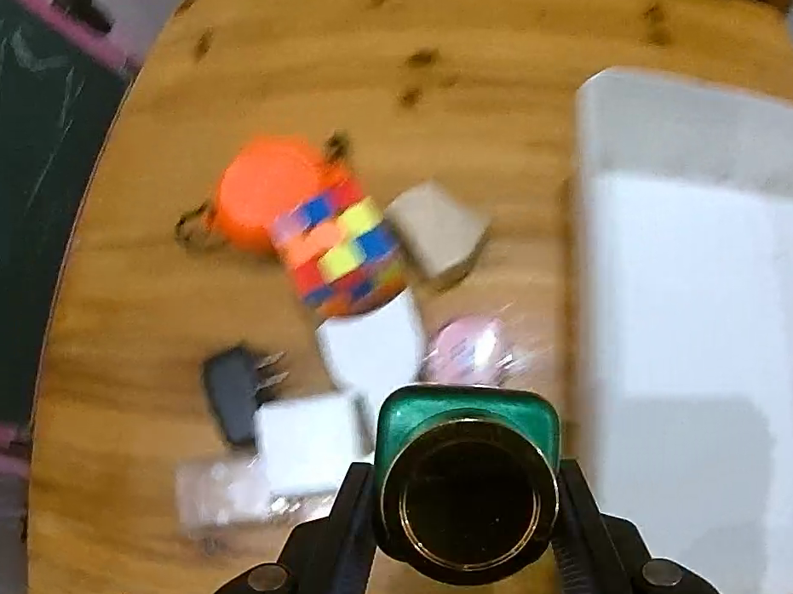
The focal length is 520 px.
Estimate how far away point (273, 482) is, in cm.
26.2
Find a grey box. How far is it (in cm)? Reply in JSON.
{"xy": [438, 234], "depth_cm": 30.6}
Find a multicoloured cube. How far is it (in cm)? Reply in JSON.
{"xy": [340, 255], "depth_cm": 27.1}
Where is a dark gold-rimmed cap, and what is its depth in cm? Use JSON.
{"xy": [469, 506], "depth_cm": 9.9}
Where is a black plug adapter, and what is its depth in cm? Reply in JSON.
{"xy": [238, 391], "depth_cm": 28.3}
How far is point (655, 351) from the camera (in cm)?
30.6
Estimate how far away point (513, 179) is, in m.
0.344
